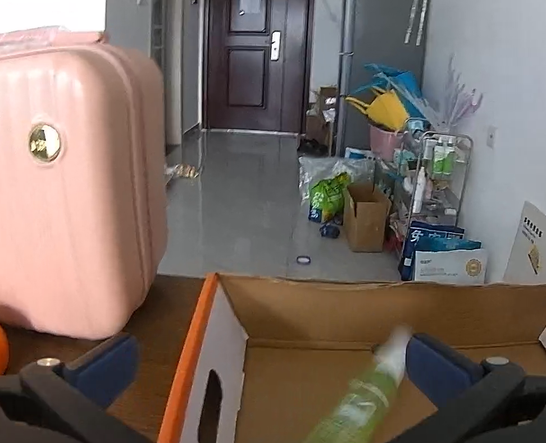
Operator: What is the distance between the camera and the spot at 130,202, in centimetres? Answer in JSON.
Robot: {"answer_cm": 30}
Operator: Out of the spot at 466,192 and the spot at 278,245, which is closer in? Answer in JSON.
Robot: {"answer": "spot at 466,192"}
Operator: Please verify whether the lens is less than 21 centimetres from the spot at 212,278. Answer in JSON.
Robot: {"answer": false}
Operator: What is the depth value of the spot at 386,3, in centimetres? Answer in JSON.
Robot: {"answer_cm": 244}
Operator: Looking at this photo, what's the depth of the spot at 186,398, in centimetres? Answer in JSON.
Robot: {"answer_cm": 20}
